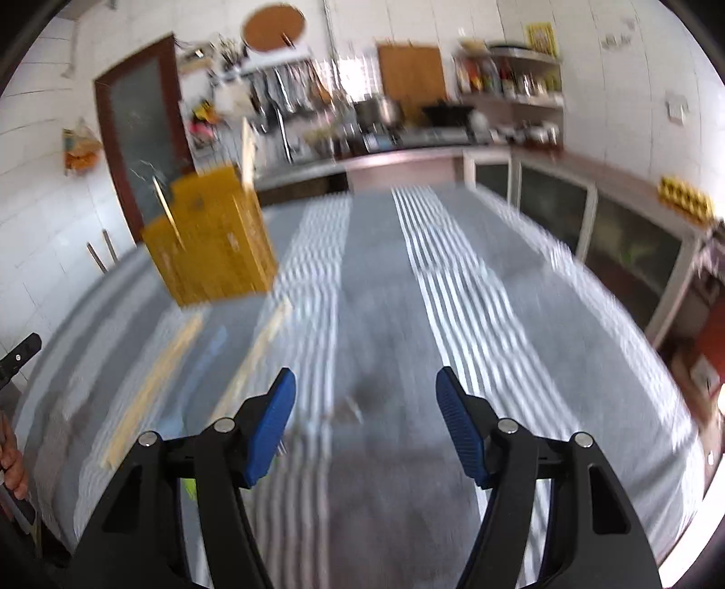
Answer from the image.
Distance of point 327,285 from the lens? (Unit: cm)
Around 34.1 cm.
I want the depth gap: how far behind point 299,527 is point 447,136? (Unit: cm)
Around 102.5 cm.
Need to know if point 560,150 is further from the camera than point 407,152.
Yes.
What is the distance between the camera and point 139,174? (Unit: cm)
Around 122.2 cm.
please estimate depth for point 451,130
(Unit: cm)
Around 115.6 cm.
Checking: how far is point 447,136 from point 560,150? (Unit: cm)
Around 85.6 cm.
